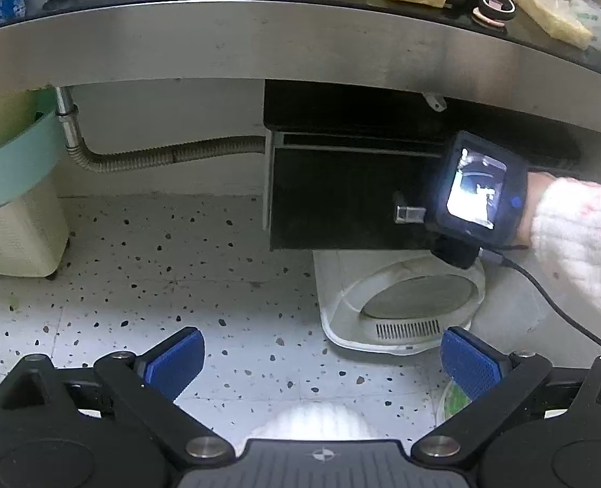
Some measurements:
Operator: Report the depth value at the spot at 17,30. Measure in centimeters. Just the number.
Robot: 22.2
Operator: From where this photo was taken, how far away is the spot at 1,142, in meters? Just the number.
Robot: 0.496
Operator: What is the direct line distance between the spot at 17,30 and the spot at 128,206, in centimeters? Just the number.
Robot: 88.7
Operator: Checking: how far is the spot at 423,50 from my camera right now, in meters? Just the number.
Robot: 0.275
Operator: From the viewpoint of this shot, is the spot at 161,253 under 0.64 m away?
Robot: no
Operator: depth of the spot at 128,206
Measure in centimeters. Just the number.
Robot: 106.5
